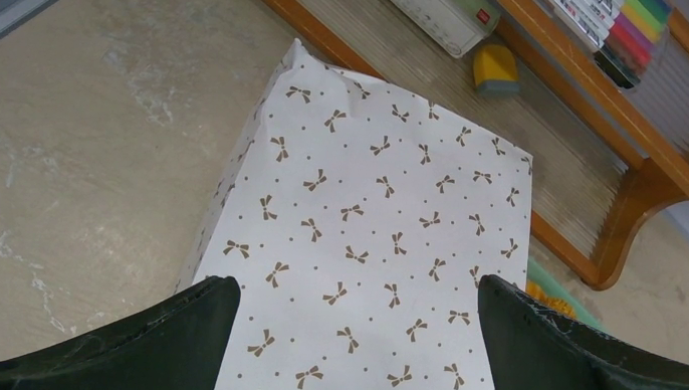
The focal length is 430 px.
(1) What's the depth of the spot at [527, 209] in this frame?
(a) 0.23 meters (b) 0.36 meters
Solution: (b) 0.36 meters
(2) What distance separates the spot at [590, 371] from the camera?
(a) 0.13 meters (b) 0.04 meters (c) 0.07 meters (d) 0.25 meters
Solution: (c) 0.07 meters
(3) From the camera, how far is the spot at [404, 157]?
(a) 0.35 meters (b) 0.19 meters (c) 0.10 meters (d) 0.64 meters
Solution: (a) 0.35 meters
(4) I want to know how far the spot at [269, 23] is from the camera.
(a) 0.41 meters (b) 0.67 meters (c) 1.09 meters
Solution: (a) 0.41 meters
(5) what's the real distance the spot at [607, 274] to the spot at [590, 371]
(a) 0.45 meters (b) 0.23 meters (c) 0.11 meters
Solution: (a) 0.45 meters
